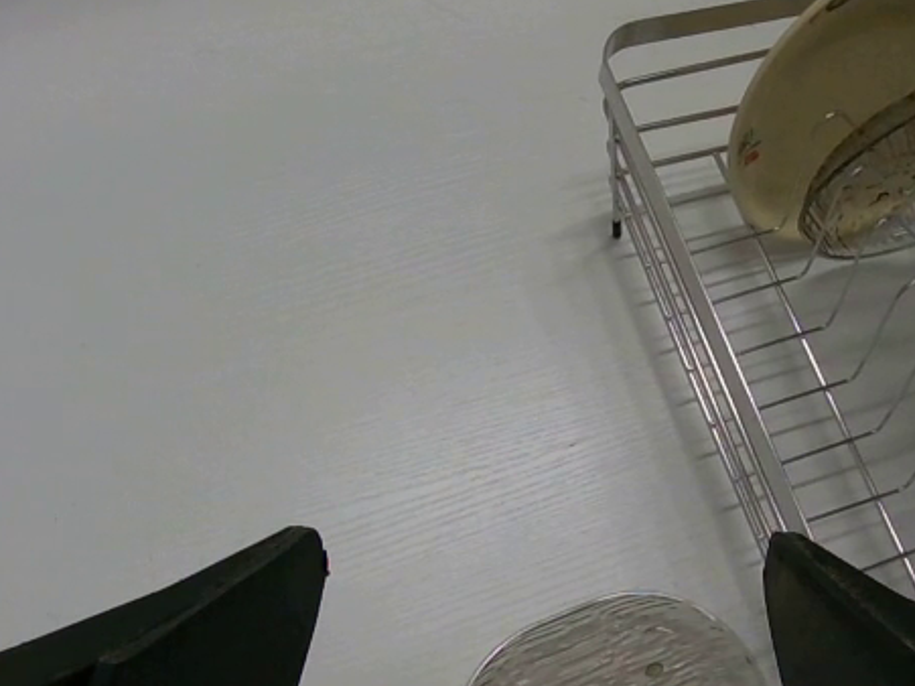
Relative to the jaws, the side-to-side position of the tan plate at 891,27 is 15.2 cm right.
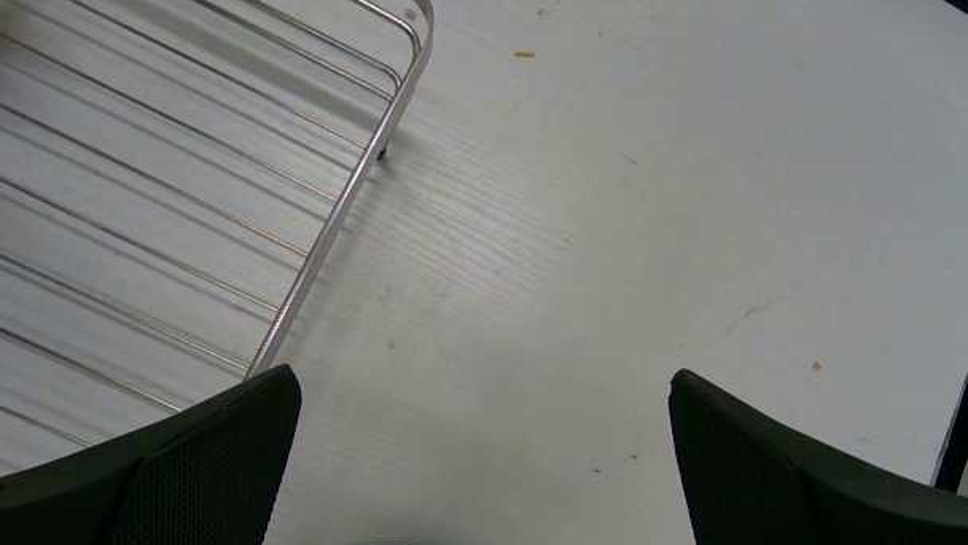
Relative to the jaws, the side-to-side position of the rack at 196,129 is 15.6 cm left.
